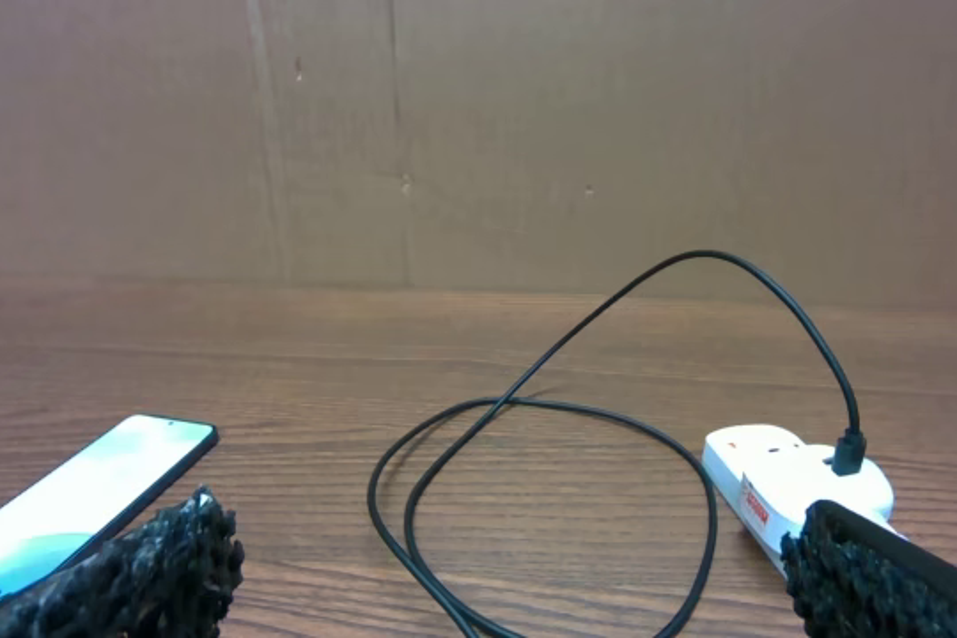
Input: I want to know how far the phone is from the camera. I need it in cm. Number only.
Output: 33
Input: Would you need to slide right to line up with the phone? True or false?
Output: False.
